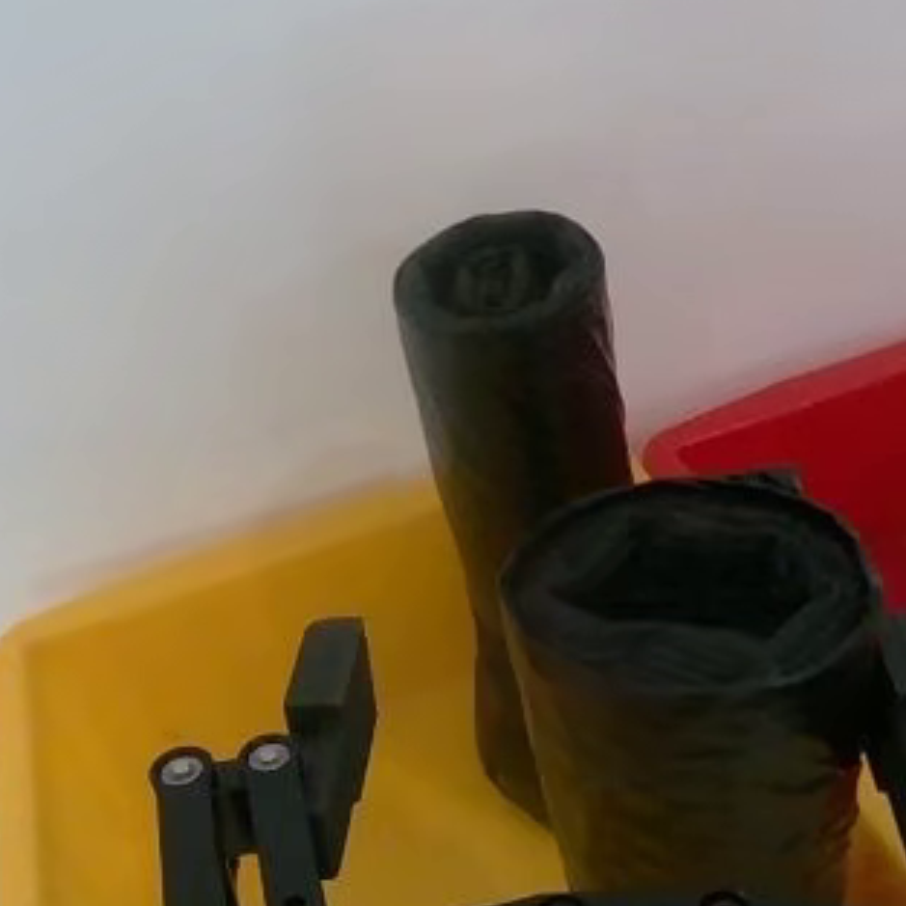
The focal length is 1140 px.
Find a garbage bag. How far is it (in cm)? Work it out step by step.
Position in the image: (670, 603)
Edge pixels: (519, 677), (869, 697)
Size in pixels = √((869 − 519)² + (697 − 677)²) = 351 px
Actual size ≈ 5.0 cm
Distance = focal length × actual size ÷ size in pixels = 1140 × 5.0 ÷ 351 = 16.2 cm
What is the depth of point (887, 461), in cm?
39.6
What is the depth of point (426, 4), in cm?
27.5
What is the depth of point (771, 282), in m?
0.365
